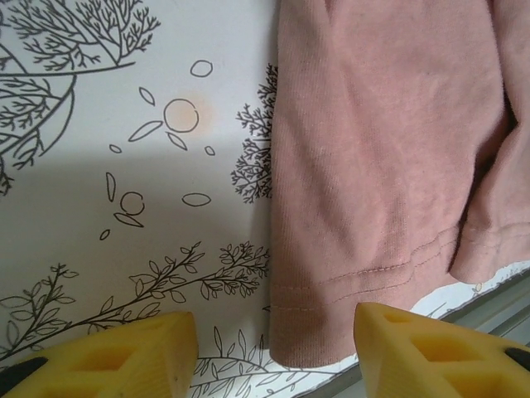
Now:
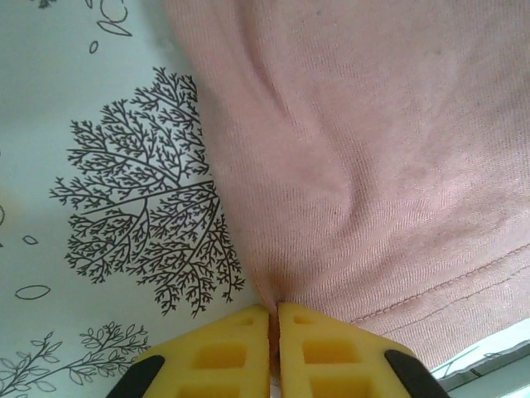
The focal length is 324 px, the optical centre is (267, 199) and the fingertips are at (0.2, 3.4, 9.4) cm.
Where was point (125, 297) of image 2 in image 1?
[262, 220]
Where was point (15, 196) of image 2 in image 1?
[211, 109]
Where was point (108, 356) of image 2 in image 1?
[236, 273]
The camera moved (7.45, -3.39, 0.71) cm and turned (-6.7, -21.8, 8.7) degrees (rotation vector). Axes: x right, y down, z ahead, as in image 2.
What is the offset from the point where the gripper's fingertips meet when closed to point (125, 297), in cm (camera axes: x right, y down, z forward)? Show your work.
In image 1: (262, 220)
Lens distortion: small
With the camera's turn undone = (262, 220) rotated by (6.7, 21.8, -8.7) degrees = (391, 173)
Shift in x = 391 - 125 = 266 px
Pixels from centre = 391 - 267 = 124 px
Depth = (focal length * move right - pixels from centre * move ahead) / shift = (324 * 7.45 - 124 * 0.71) / 266 = (2413.8 - 88.04) / 266 = 2325.76 / 266 = 8.7 cm
Right of the camera = (x - centre x) * depth / focal length = (125 - 267) * 8.7 / 324 = -3.8 cm
Down from the camera = (y - centre y) * depth / focal length = (297 - 199) * 8.7 / 324 = 2.6 cm
From the fingertips = (right, down, depth) - fingertips = (-3.8, 2.6, 8.7) - (0.2, 3.4, 9.4) = (-4.0, -0.8, -0.7) cm
Would closing now pinch that exact spot? maybe
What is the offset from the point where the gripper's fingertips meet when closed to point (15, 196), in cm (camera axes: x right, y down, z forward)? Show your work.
In image 1: (211, 109)
Lens distortion: small
With the camera's turn undone = (211, 109) rotated by (6.7, 21.8, -8.7) degrees = (319, 67)
Shift in x = 319 - 15 = 304 px
Pixels from centre = 319 - 267 = 52 px
Depth = (focal length * move right - pixels from centre * move ahead) / shift = (324 * 7.45 - 52 * 0.71) / 304 = (2413.8 - 36.92) / 304 = 2376.88 / 304 = 7.8 cm
Right of the camera = (x - centre x) * depth / focal length = (15 - 267) * 7.8 / 324 = -6.1 cm
Down from the camera = (y - centre y) * depth / focal length = (196 - 199) * 7.8 / 324 = -0.1 cm
From the fingertips = (right, down, depth) - fingertips = (-6.1, -0.1, 7.8) - (0.2, 3.4, 9.4) = (-6.3, -3.5, -1.6) cm
Would closing now pinch that exact spot? no
